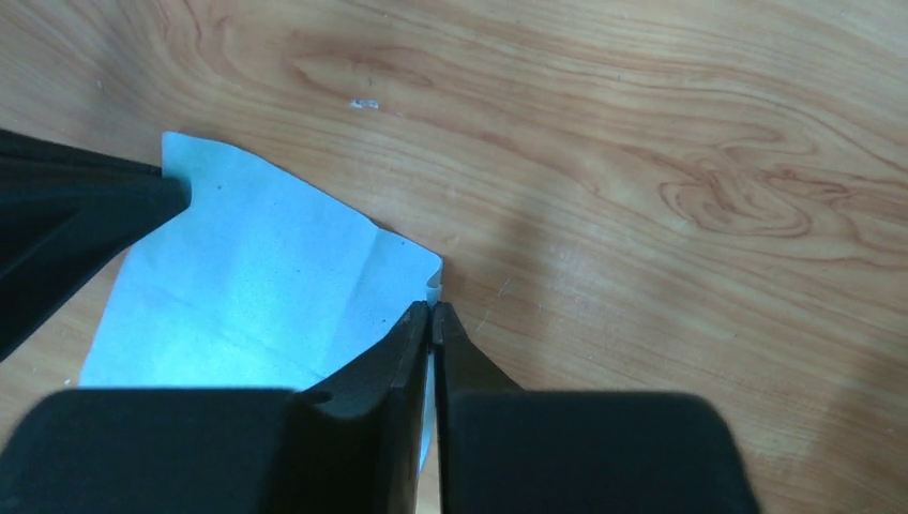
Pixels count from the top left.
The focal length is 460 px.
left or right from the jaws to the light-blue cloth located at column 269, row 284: left
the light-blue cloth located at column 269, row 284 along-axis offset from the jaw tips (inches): 0.6
